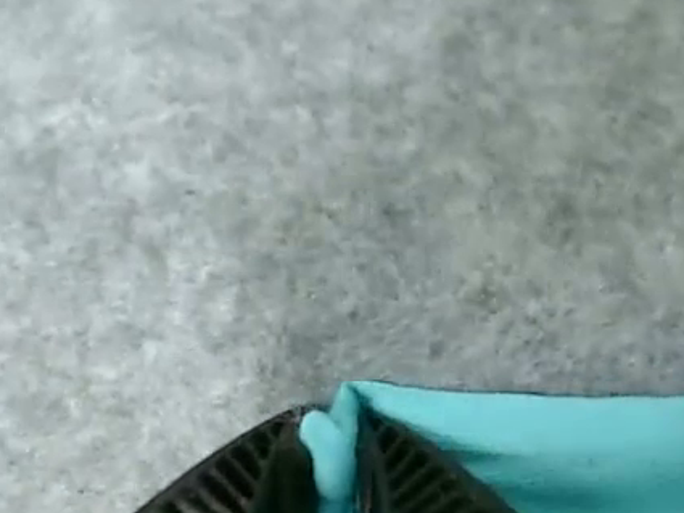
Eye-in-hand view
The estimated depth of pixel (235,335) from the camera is 125 mm.
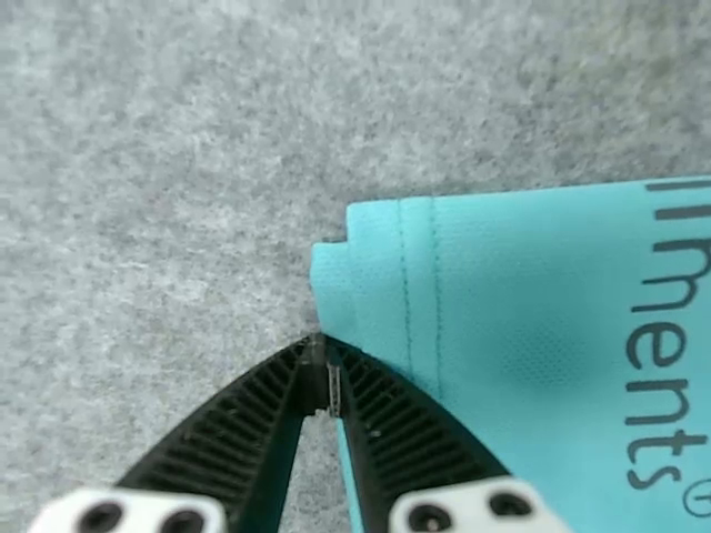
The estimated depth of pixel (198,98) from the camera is 103 mm.
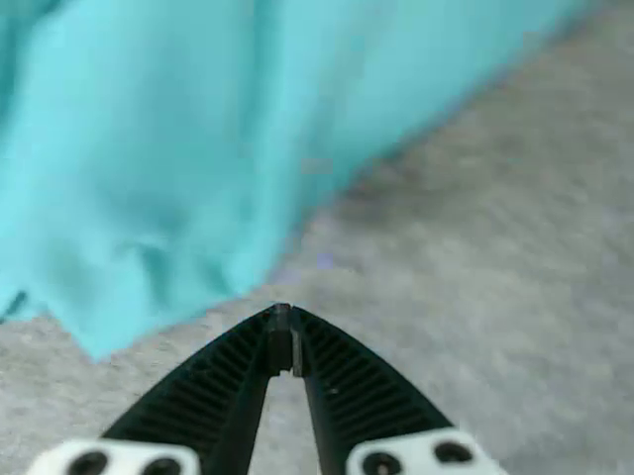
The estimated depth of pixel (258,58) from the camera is 126 mm.
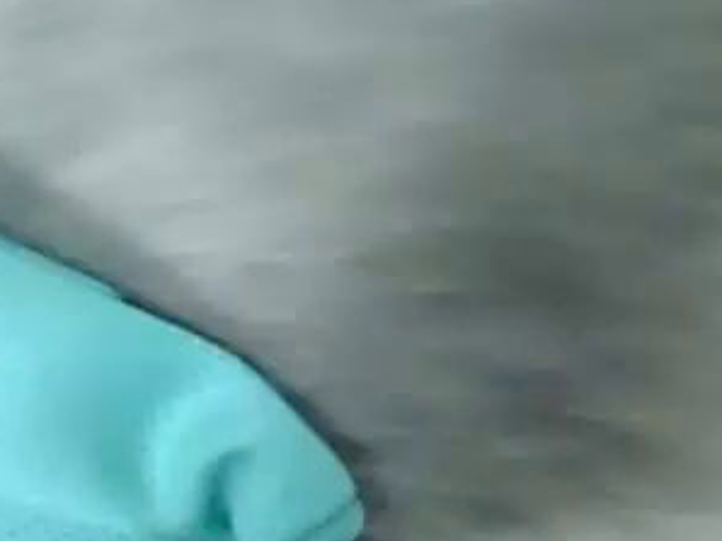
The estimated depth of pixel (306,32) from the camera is 93 mm.
